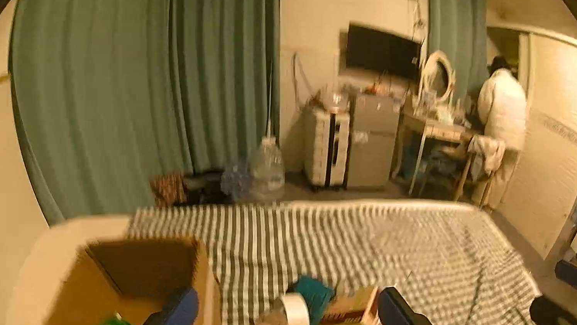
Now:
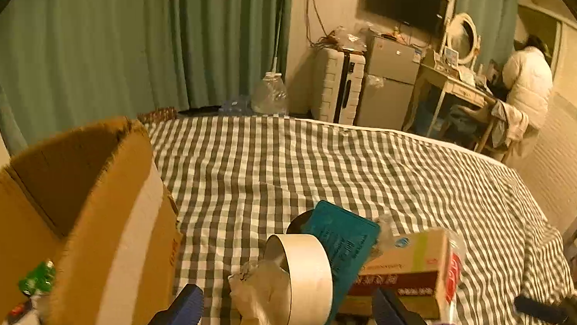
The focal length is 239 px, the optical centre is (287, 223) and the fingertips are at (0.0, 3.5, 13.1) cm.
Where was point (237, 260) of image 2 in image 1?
[257, 310]
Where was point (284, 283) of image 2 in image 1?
[285, 320]
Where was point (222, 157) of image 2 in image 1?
[239, 241]
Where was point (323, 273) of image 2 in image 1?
[304, 315]
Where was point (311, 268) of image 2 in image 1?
[298, 313]
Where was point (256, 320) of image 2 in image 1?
out of view
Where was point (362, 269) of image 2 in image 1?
[326, 310]
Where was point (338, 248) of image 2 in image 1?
[313, 300]
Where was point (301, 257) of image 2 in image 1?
[293, 307]
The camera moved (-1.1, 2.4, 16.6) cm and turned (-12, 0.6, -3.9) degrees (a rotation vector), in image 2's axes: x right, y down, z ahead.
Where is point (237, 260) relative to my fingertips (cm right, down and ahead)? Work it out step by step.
Same point in image 1: (257, 310)
Lens distortion: too large to triangulate
Depth by eye ≈ 24.0 cm
Right of the camera = (x - centre x) * depth / focal length = (237 - 287) * 24.0 / 239 = -5.0 cm
Down from the camera = (y - centre y) * depth / focal length = (260 - 223) * 24.0 / 239 = 3.7 cm
Offset = (right, down, depth) - fingertips = (-5.0, 3.7, 24.0) - (0.0, 3.5, 13.1) = (-5.0, 0.2, 10.9) cm
Would the fingertips close on that exact spot? no
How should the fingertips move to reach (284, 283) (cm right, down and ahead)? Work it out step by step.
Same point in image 1: (285, 320)
Lens distortion: too large to triangulate
Depth by eye ≈ 15.5 cm
Right of the camera = (x - centre x) * depth / focal length = (284 - 287) * 15.5 / 239 = -0.2 cm
Down from the camera = (y - centre y) * depth / focal length = (283 - 223) * 15.5 / 239 = 3.9 cm
Offset = (right, down, depth) - fingertips = (-0.2, 3.9, 15.5) - (0.0, 3.5, 13.1) = (-0.2, 0.4, 2.4) cm
Would the fingertips close on that exact spot? no
